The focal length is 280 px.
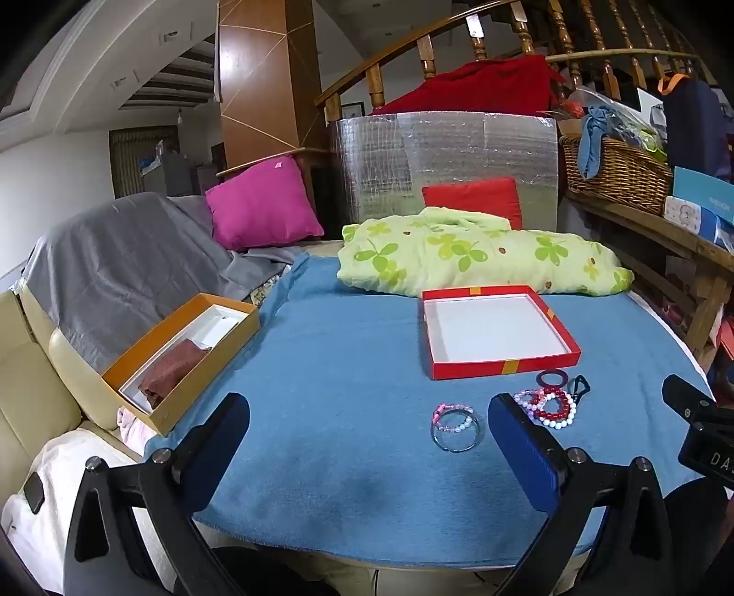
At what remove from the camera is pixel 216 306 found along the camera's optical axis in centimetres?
64.1

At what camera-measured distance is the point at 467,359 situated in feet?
1.45

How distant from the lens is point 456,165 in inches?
40.91

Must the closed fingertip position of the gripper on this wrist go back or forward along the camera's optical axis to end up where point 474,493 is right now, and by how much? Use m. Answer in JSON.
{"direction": "forward", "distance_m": 0.124}

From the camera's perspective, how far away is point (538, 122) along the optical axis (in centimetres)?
79.5

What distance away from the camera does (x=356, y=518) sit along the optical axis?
0.829 feet

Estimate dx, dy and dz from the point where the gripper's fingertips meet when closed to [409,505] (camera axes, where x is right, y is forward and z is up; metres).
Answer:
(0.048, 0.129, -0.178)

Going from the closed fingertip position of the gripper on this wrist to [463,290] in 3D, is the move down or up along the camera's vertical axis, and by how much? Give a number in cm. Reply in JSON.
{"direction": "up", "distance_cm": 9.0}

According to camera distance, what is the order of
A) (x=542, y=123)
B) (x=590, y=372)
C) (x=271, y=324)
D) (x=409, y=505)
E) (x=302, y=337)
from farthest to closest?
(x=542, y=123) → (x=271, y=324) → (x=302, y=337) → (x=590, y=372) → (x=409, y=505)

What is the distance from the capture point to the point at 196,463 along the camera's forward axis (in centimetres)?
6.3

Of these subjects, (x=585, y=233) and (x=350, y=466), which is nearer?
(x=350, y=466)

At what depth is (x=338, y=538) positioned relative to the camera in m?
0.23

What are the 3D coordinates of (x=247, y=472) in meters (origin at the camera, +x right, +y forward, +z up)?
(-0.159, 0.308, -0.211)

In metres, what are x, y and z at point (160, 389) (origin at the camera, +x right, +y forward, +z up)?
(-0.360, 0.382, -0.131)

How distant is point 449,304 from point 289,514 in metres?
0.51

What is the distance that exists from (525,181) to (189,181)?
456.8 cm

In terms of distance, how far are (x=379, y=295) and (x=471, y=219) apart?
0.49 m

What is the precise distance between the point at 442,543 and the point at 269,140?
128.4cm

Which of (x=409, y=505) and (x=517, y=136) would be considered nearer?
(x=409, y=505)

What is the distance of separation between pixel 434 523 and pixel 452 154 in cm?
122.7

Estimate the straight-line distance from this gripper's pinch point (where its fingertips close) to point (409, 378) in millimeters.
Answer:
314

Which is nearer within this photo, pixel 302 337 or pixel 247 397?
pixel 247 397

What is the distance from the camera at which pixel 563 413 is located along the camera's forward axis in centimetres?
29.7

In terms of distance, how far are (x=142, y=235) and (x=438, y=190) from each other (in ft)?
3.63

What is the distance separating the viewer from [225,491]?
0.919 ft

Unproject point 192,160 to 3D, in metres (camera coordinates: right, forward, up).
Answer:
(-2.998, 3.638, 2.658)

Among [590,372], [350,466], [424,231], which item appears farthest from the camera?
[424,231]
